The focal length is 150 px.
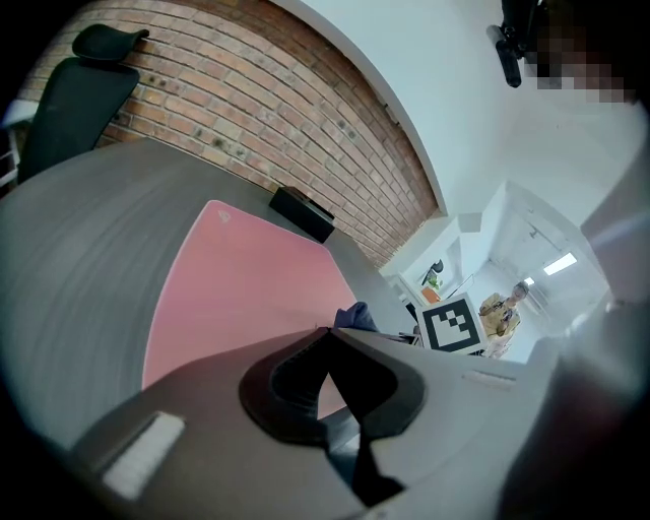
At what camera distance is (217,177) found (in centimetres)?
42.6

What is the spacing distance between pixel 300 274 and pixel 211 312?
20.3cm

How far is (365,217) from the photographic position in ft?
3.231

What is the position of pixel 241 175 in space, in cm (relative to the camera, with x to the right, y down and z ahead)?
(-36.6, -35.1, 55.6)

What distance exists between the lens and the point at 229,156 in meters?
0.488

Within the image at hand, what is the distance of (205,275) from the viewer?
18.2 cm

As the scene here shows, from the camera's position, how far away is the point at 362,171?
2.470 feet

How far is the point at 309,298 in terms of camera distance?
29.9 cm

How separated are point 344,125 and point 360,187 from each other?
1.112ft

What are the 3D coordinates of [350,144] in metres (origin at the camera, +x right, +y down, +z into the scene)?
(0.114, -0.547, 0.638)

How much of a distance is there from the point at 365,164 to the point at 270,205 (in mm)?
553

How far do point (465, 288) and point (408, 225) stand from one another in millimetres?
3313

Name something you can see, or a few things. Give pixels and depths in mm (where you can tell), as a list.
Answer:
- black chair [71, 102]
- cloth [354, 315]: 240 mm

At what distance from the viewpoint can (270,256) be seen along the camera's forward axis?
0.318 m

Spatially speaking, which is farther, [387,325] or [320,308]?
[387,325]

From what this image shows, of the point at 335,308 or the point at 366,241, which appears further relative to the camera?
the point at 366,241

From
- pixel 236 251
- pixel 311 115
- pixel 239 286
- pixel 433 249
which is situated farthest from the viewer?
pixel 433 249

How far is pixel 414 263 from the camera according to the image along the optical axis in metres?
1.318
